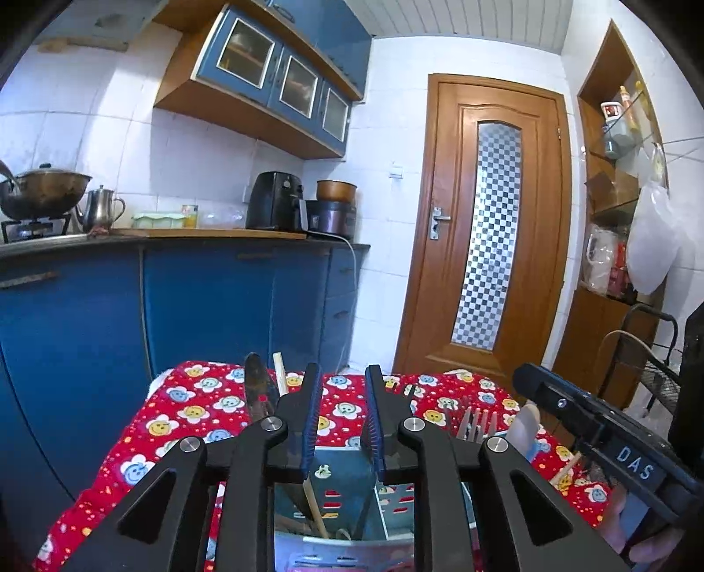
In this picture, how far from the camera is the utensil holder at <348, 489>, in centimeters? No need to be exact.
15 centimeters from the camera.
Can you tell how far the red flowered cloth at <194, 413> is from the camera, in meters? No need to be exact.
Around 0.28 meters.
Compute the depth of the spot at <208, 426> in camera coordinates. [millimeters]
Estimated at 270 millimeters.
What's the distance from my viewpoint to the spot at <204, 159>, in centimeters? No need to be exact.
Depth: 100 centimeters.
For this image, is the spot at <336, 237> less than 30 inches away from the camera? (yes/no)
no
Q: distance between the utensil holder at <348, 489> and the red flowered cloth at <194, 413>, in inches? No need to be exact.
Looks like 9 inches.
